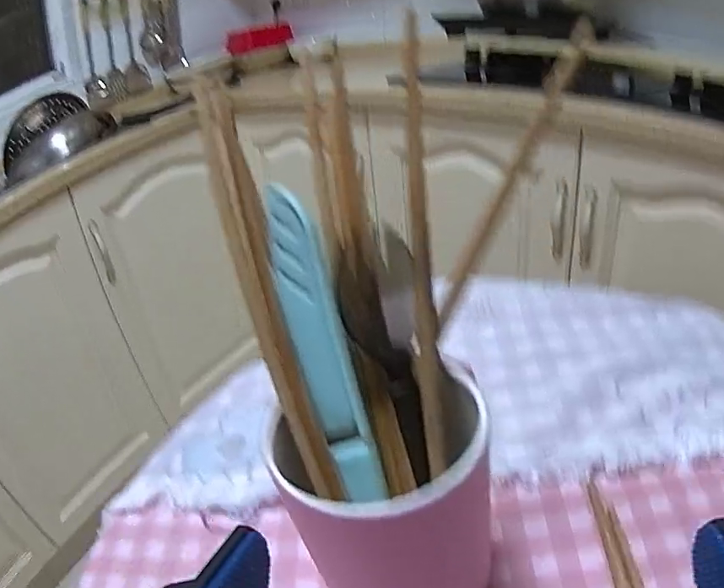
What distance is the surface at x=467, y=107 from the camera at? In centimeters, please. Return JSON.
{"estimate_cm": 80.2}
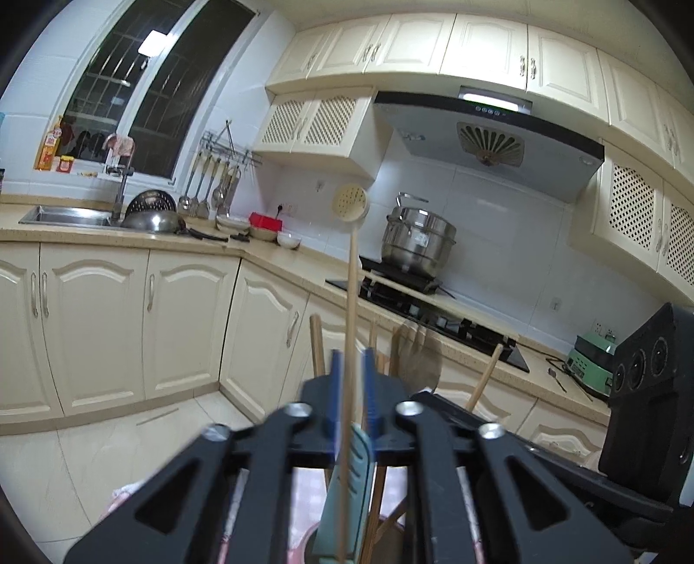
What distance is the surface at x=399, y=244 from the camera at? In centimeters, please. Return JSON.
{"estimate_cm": 98.4}
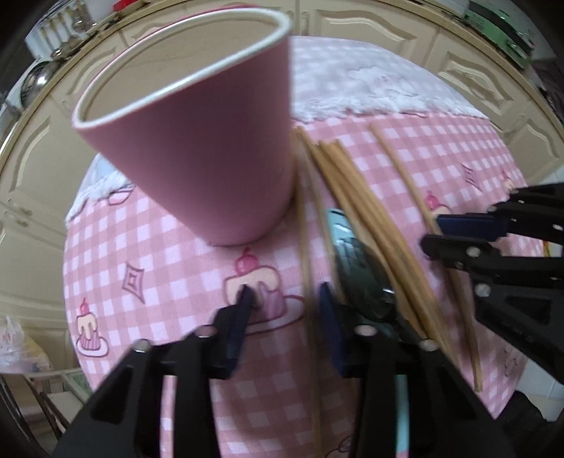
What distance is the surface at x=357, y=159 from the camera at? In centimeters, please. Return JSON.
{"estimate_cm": 15.1}
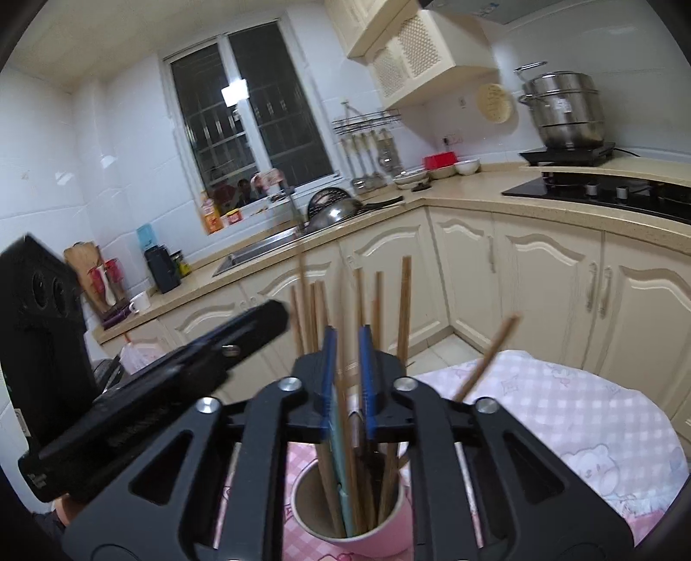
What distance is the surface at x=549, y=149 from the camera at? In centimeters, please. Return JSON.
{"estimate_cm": 61.9}
